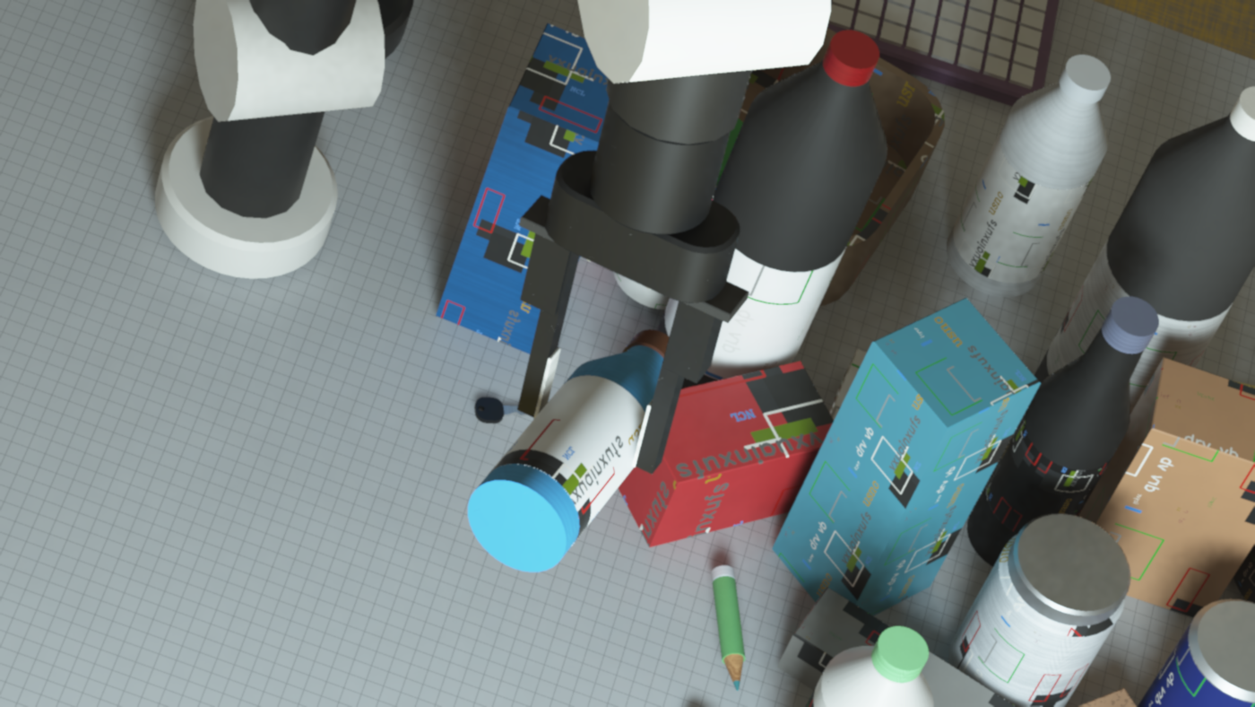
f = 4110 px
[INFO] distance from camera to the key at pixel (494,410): 2.6 m
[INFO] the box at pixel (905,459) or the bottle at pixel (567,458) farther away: the box
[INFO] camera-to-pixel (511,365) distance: 2.6 m
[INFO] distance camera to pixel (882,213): 2.7 m
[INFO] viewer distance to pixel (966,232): 2.7 m
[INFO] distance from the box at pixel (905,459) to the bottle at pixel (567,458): 0.4 m
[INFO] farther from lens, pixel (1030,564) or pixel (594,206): pixel (1030,564)
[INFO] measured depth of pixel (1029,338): 2.7 m
